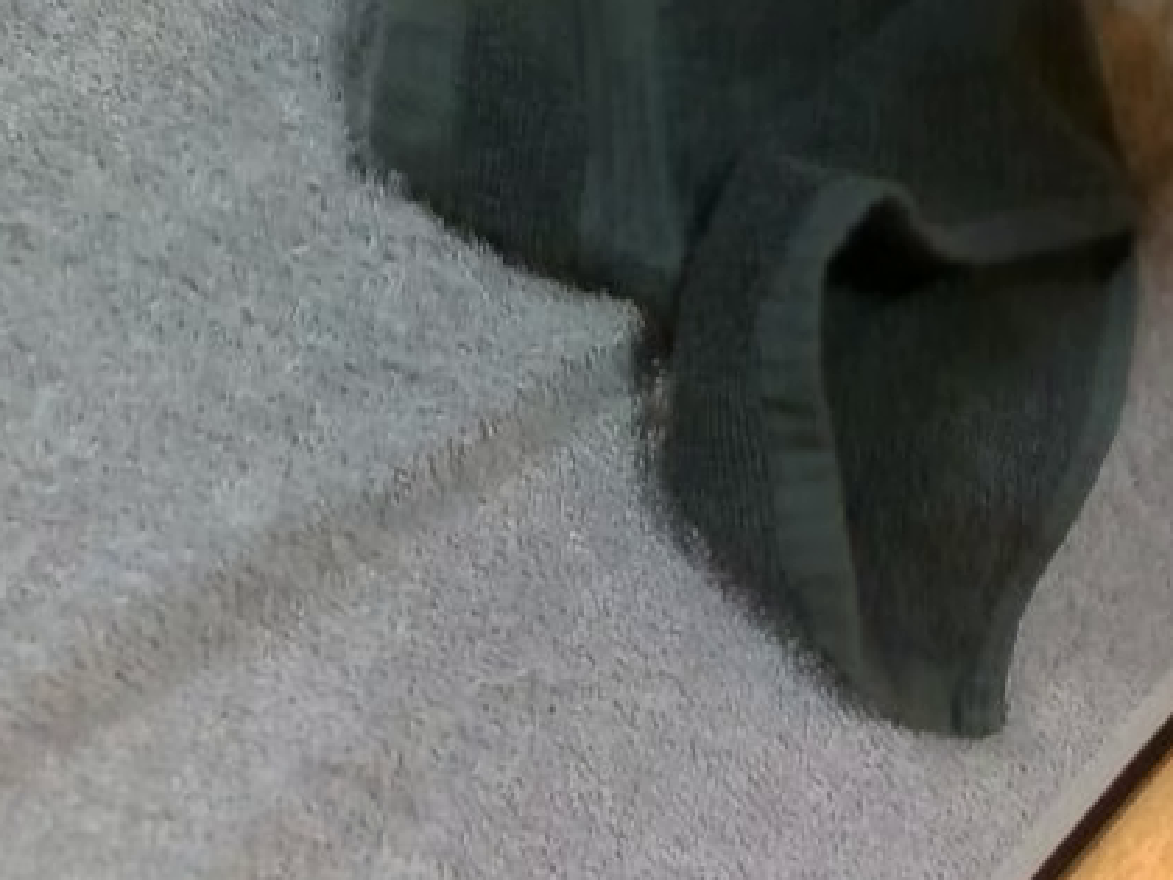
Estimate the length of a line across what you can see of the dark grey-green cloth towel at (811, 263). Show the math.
Physical size ~ 18.0 cm
Edge pixels: (387, 164), (1129, 338)
Size in the image = sqrt((1129 - 387)**2 + (338 - 164)**2) = 762 px
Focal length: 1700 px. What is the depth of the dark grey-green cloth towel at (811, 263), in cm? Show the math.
Depth = focal length * physical size / size in the image = 1700 * 18.0 / 762 = 40.2 cm
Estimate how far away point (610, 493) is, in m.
0.34
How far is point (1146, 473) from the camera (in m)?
0.39
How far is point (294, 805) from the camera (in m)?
0.30
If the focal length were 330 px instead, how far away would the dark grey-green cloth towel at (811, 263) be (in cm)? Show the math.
Depth = focal length * physical size / size in the image = 330 * 18.0 / 762 = 7.8 cm
